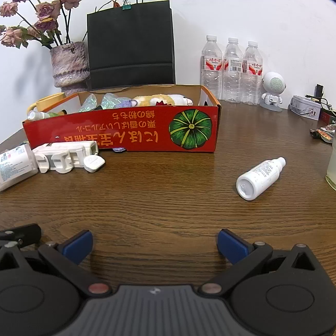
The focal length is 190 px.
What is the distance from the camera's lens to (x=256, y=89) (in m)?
0.57

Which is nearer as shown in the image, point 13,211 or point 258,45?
point 13,211

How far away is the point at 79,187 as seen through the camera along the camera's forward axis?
0.711 ft

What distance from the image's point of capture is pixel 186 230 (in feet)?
0.54

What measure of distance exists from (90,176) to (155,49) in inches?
16.39

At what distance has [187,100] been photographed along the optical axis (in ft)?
1.34

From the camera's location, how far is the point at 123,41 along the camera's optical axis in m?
0.45

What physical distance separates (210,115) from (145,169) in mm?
112

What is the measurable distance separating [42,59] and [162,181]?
0.77 metres

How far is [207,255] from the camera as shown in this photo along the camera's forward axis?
140mm

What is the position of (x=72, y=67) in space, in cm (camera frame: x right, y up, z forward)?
(-29.4, 32.8, 49.9)

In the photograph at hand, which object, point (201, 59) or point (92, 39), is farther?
point (201, 59)

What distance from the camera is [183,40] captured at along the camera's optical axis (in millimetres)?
535

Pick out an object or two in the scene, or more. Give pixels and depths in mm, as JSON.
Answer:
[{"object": "red pumpkin box", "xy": [130, 132], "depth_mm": 268}, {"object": "wooden table", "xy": [156, 207], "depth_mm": 188}, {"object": "small white bottle", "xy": [260, 178], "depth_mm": 184}]

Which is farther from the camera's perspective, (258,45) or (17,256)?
(258,45)

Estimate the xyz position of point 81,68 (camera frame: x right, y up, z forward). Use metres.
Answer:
(-0.273, 0.330, 0.521)

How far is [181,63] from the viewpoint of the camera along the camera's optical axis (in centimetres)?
58.2

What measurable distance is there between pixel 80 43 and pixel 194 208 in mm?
620
